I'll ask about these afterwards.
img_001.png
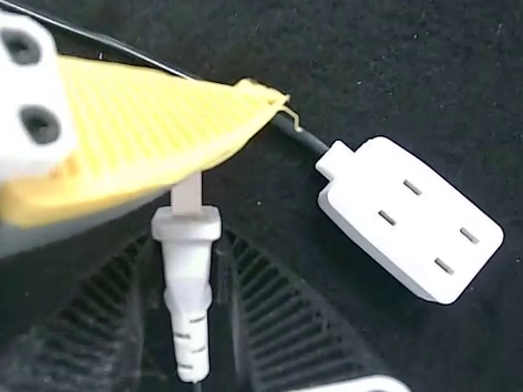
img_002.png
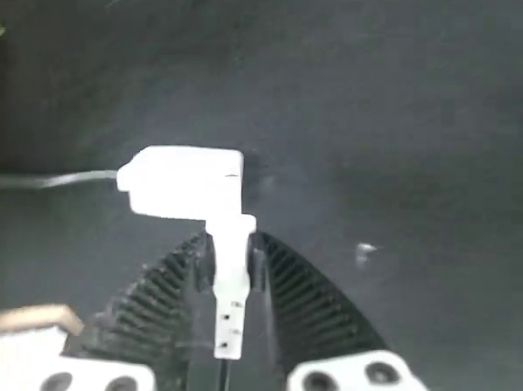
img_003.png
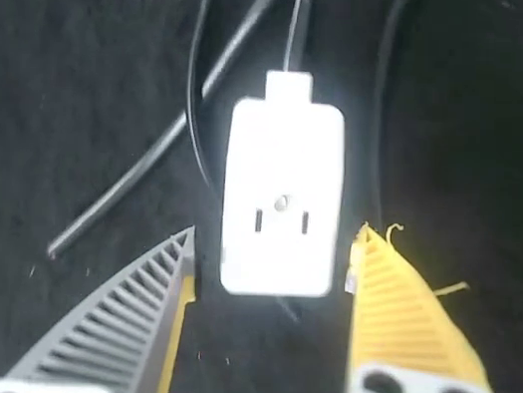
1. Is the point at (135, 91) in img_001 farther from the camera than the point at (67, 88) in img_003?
no
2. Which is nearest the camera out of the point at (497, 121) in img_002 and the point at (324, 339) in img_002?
the point at (324, 339) in img_002
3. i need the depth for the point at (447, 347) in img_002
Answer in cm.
approximately 25.2 cm
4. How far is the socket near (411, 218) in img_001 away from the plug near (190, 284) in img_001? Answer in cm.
approximately 7.4 cm
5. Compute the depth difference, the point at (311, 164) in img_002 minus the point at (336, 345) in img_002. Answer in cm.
approximately 11.2 cm
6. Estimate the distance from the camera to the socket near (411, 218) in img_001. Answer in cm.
approximately 15.6 cm
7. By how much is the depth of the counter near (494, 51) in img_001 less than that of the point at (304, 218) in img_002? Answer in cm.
3.1 cm
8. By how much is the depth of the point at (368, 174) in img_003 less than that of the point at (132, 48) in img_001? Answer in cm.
3.7 cm
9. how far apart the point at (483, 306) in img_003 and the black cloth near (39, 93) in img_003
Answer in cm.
approximately 14.4 cm
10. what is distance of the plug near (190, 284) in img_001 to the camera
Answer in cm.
approximately 11.8 cm
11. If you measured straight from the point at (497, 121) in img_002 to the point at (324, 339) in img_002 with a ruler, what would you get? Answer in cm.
approximately 15.4 cm
